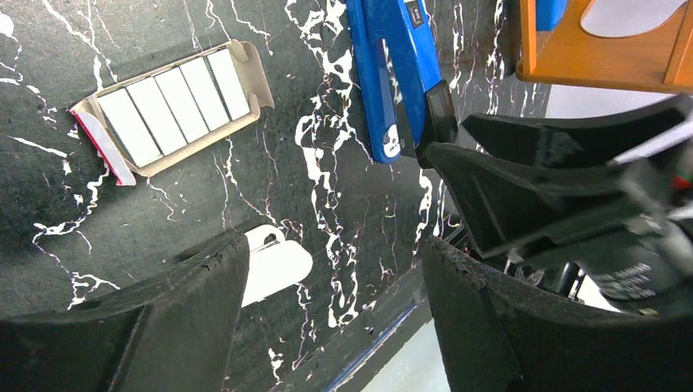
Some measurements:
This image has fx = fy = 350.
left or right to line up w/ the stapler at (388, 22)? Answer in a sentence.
The stapler at (388, 22) is positioned to the gripper's right.

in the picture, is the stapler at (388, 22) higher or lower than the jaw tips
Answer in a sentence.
In the picture, the stapler at (388, 22) appears higher than the jaw tips.

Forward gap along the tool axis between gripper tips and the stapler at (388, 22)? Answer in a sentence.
Depth-wise, along the approach, the stapler at (388, 22) lies in front of the fingers by 14.5 centimetres.

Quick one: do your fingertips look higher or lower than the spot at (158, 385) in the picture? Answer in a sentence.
The fingertips are higher in the picture.

